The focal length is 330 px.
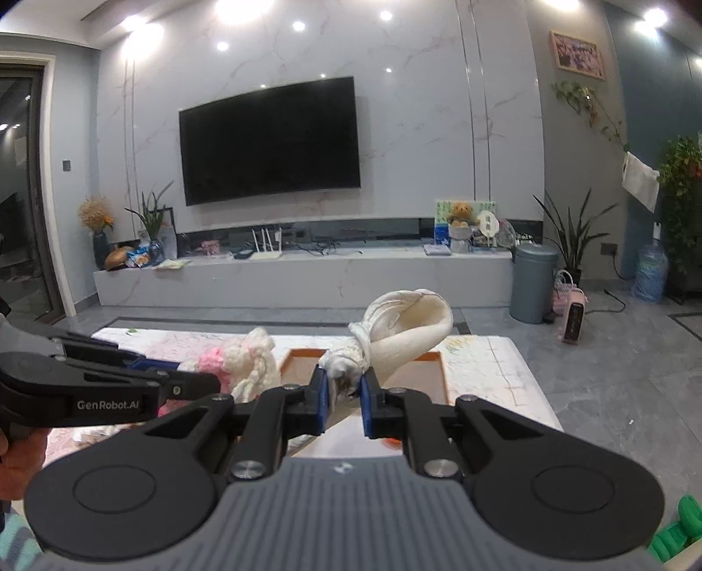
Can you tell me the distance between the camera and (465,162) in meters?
1.75

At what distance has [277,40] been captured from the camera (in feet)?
5.15

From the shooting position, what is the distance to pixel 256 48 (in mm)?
1599

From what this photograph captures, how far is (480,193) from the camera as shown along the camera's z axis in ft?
5.91

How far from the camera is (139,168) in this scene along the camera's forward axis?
197.1 cm

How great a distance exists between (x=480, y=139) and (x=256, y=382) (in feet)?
6.49

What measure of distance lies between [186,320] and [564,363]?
2062 millimetres

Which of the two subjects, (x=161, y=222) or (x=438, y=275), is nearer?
(x=438, y=275)

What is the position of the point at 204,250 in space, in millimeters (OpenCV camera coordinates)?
(-1024, -342, 2169)

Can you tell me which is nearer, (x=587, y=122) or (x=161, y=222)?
(x=587, y=122)

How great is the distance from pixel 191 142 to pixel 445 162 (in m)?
1.61

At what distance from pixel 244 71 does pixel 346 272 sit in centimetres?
147.5

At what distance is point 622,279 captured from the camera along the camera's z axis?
6.001 ft

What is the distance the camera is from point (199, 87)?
67.75 inches

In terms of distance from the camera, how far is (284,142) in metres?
1.74

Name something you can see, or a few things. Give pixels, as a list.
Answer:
- cream cloth [408, 327]

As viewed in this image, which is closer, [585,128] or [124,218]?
[585,128]

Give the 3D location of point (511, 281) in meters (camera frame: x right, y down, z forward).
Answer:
(0.940, -0.093, 1.713)
